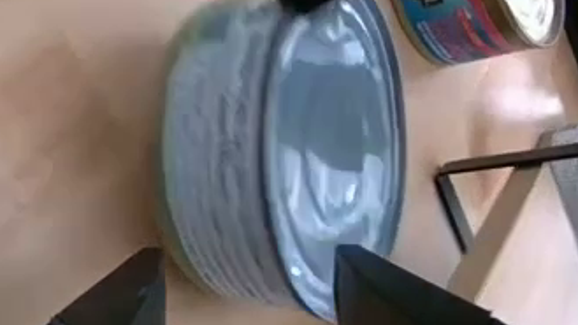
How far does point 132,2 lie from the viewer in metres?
0.15

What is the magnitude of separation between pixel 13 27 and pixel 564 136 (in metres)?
0.33

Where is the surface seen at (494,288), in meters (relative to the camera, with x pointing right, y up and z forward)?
(0.065, -0.041, 0.198)

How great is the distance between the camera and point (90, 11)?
0.470ft

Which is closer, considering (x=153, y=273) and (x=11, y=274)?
(x=153, y=273)

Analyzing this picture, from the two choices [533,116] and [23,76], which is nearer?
[23,76]

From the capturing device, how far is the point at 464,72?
31.0 centimetres

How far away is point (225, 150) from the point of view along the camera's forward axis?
5.00 inches

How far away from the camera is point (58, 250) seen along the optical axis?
0.418ft

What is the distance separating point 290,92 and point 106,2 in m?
0.06

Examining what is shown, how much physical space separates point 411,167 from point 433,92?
0.04 m

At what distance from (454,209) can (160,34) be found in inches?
6.69

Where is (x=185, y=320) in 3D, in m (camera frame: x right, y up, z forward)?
(-0.028, -0.043, 0.153)

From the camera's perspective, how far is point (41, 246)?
124 mm

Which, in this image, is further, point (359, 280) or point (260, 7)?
point (260, 7)

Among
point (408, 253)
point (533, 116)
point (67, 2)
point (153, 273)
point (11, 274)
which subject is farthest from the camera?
point (533, 116)

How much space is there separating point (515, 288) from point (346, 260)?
12.8cm

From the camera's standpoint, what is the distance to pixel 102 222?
0.451 feet

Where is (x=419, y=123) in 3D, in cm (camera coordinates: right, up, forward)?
(5.5, 1.7, 26.6)

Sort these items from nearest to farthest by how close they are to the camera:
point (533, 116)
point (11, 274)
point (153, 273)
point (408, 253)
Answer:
point (153, 273) → point (11, 274) → point (408, 253) → point (533, 116)

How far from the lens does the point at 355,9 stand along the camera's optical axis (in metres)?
0.16

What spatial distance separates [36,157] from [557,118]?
1.204 ft

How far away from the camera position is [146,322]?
81mm
